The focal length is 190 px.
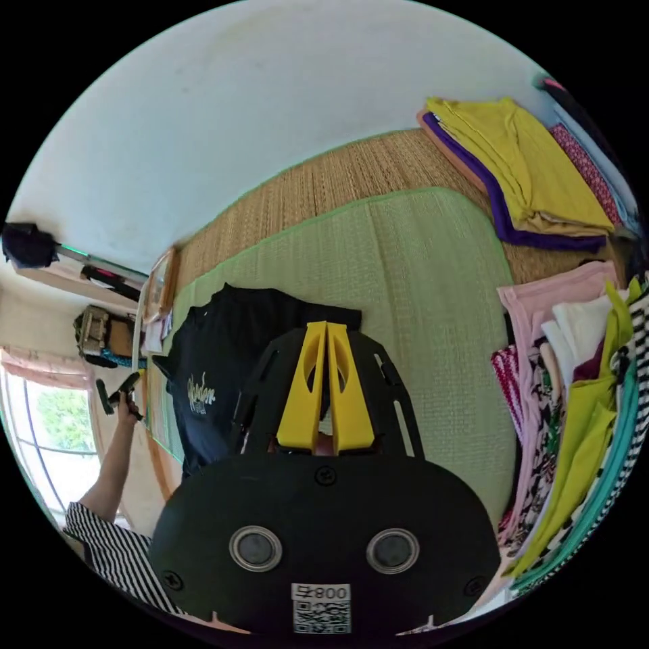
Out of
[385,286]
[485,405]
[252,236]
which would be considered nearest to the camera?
[485,405]

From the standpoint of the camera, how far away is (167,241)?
87.4cm

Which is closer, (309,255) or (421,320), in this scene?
(421,320)

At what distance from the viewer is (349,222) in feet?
1.409

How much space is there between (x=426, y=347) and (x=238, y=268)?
615mm

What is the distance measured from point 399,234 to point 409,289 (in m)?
0.131

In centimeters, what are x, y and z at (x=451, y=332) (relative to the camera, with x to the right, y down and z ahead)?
(22.1, 0.0, 29.7)

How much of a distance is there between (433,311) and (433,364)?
0.094m

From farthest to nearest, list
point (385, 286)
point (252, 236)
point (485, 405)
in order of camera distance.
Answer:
1. point (252, 236)
2. point (385, 286)
3. point (485, 405)

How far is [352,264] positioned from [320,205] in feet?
0.799

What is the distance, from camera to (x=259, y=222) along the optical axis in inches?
23.55

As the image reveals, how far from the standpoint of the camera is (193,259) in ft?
2.690

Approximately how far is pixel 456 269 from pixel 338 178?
0.451 meters

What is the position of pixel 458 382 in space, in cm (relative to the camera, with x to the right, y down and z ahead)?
(22.6, 8.8, 27.8)

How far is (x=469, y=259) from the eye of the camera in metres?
0.294

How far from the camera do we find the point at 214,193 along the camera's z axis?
66.5 cm

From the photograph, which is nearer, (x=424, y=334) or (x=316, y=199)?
(x=424, y=334)

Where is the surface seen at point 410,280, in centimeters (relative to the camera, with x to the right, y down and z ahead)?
(16.1, -10.1, 34.5)

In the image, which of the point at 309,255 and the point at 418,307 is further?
the point at 309,255

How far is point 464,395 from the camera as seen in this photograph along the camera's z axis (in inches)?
10.58

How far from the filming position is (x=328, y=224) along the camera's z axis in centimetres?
46.0

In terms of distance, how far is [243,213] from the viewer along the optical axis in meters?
0.670

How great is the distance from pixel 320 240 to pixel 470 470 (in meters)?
0.606
